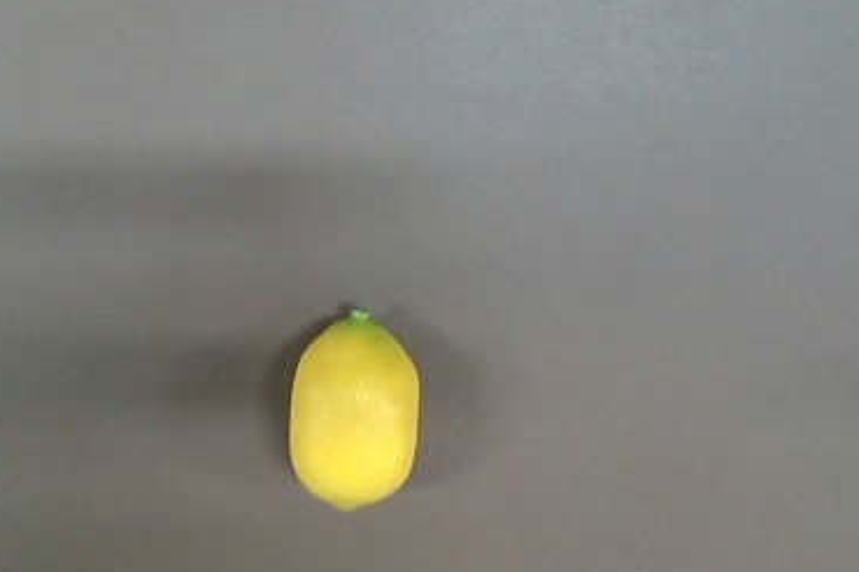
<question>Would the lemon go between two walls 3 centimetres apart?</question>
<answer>No.</answer>
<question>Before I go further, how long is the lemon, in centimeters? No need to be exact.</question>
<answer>~9 centimetres.</answer>
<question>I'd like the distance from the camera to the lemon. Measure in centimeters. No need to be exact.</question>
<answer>~40 centimetres.</answer>
